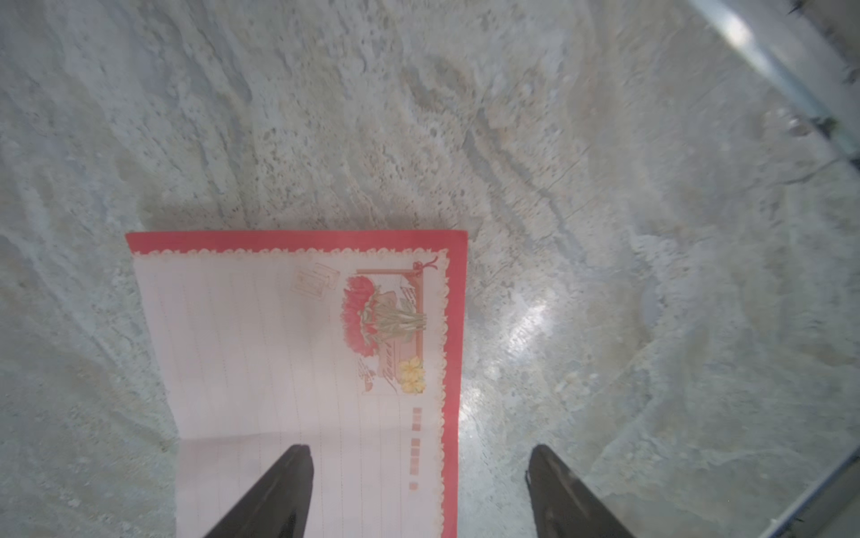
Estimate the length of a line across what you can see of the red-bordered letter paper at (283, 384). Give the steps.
Actual size: about 12.9 cm
Opposite edges: (164, 384), (460, 384)
Apparent size = 460 - 164 = 296 px
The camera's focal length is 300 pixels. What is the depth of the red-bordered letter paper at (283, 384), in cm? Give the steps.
Depth = focal length * actual size / apparent size = 300 * 12.9 / 296 = 13.1 cm
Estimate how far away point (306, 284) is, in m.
0.121
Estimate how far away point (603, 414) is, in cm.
13.9
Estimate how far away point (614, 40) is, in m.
0.110
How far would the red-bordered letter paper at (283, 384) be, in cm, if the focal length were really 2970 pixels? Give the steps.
Depth = focal length * actual size / apparent size = 2970 * 12.9 / 296 = 129.4 cm
